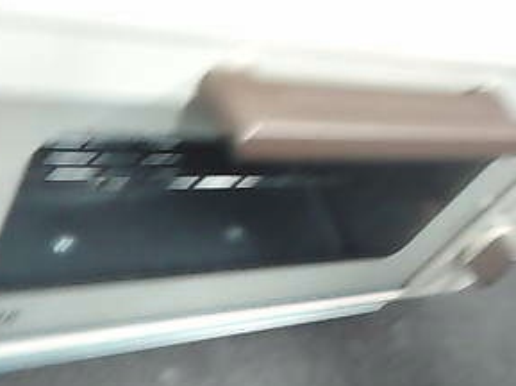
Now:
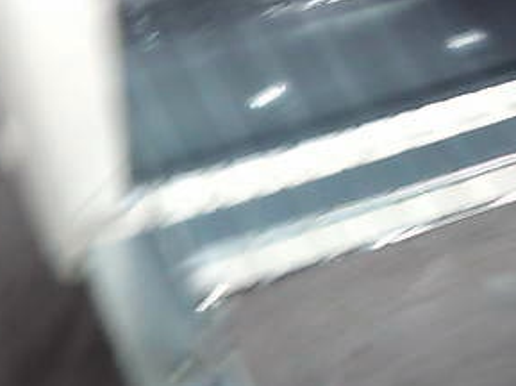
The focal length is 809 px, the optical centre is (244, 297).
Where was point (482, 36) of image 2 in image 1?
[244, 231]
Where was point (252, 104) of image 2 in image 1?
[55, 246]
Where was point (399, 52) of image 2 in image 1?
[183, 230]
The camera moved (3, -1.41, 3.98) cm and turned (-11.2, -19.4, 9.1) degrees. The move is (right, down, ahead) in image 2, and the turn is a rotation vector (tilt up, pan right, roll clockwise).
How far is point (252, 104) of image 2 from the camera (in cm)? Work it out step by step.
Same point in image 1: (55, 246)
Lens distortion: small
Without the rotation = (55, 246) rotated by (11.2, 19.4, -9.1) degrees = (312, 95)
Parallax in x = 312 - 252 = 60 px
Pixels from centre = 312 - 244 = 68 px
Depth = (focal length × move right - pixels from centre × move ahead) / parallax = (809 × 3 - 68 × 3.98) / 60 = (2427 - 270.64) / 60 = 2156.36 / 60 = 35.9 cm
